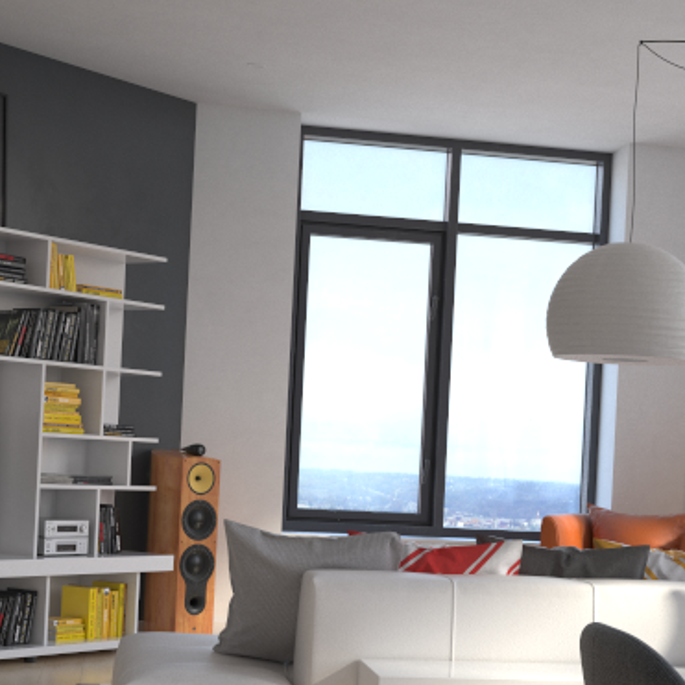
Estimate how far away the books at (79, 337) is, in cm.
828.8
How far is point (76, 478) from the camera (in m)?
8.304
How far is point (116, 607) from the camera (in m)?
8.450
